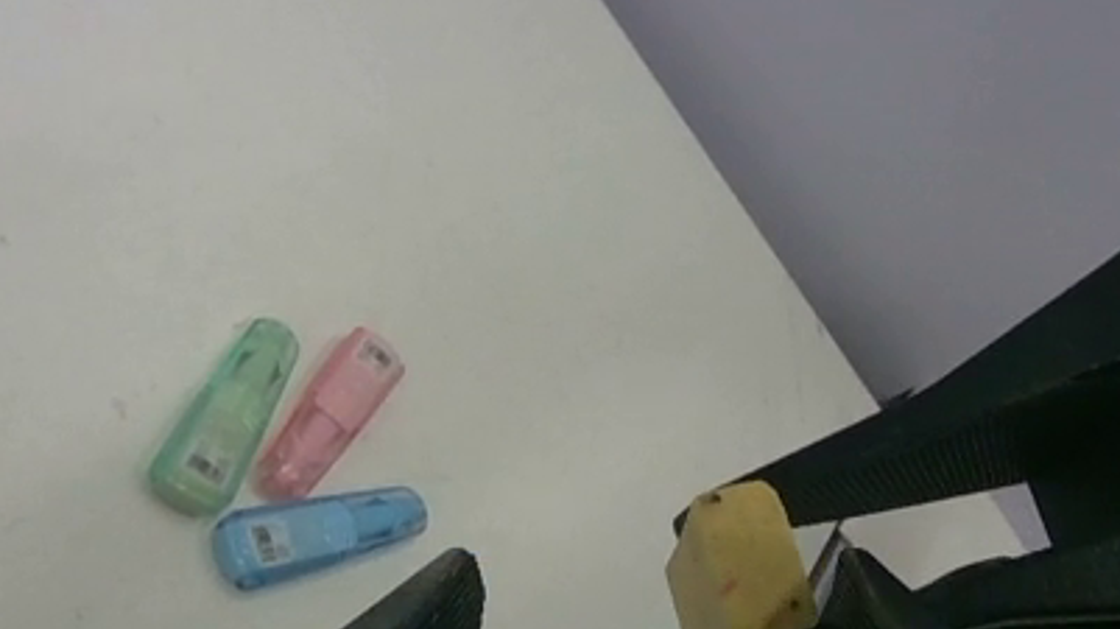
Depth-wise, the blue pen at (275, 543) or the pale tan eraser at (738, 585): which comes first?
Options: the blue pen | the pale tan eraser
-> the pale tan eraser
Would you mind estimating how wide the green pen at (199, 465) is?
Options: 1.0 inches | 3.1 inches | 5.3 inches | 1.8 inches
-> 1.0 inches
